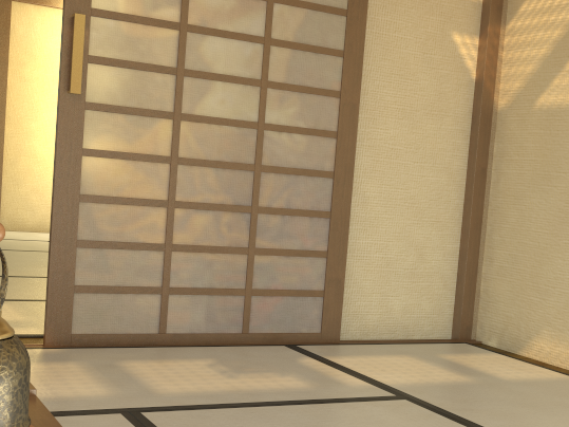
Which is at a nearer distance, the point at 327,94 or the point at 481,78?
the point at 327,94

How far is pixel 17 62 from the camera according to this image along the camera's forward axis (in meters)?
9.49

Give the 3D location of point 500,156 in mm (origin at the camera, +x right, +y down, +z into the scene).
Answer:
(1076, -282, 4605)

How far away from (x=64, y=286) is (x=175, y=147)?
0.72 m

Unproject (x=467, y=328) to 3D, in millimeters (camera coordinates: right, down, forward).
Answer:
(924, 579, 4663)

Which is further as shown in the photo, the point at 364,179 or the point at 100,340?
the point at 364,179

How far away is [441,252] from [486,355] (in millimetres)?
641

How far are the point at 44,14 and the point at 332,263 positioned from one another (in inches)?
247

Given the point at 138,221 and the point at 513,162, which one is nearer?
the point at 138,221

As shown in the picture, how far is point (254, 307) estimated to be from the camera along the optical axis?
413 cm

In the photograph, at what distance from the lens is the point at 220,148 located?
4.01m

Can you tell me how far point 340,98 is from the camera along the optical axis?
423 centimetres

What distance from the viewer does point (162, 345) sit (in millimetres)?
3938

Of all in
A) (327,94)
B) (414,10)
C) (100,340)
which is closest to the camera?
(100,340)

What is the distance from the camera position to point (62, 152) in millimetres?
3731

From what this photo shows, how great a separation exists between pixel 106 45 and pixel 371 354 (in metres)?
1.68

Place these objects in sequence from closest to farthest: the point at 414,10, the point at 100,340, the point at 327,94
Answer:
the point at 100,340, the point at 327,94, the point at 414,10

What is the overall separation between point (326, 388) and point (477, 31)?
2189 millimetres

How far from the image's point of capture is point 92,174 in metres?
3.79

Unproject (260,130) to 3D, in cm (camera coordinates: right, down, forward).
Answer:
(-10, -35, 408)

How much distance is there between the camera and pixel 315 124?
4.19 metres

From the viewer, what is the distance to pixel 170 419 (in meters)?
2.76

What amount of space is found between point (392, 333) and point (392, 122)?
1028 mm
